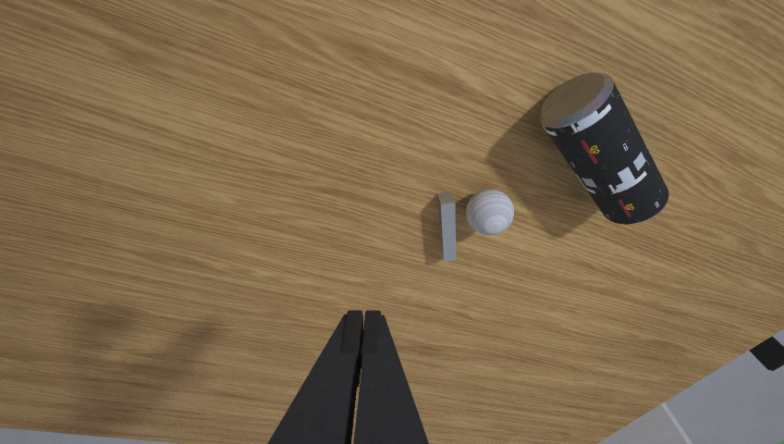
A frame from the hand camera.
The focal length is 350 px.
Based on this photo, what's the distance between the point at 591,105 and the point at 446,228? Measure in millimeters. around 155 millimetres
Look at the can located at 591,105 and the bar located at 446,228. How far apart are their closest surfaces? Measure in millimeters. around 94 millimetres
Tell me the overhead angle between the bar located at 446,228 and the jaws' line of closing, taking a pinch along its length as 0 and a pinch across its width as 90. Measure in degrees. around 82°
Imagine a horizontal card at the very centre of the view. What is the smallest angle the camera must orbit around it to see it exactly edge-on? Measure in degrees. around 53°
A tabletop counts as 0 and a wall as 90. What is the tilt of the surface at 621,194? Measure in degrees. around 22°
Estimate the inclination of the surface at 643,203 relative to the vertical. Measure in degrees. around 89°
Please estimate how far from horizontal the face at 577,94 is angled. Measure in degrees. around 90°
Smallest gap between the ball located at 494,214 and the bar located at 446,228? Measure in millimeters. around 10 millimetres
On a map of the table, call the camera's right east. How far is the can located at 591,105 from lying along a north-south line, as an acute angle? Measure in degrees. around 38°
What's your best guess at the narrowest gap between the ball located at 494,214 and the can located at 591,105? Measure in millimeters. around 55 millimetres
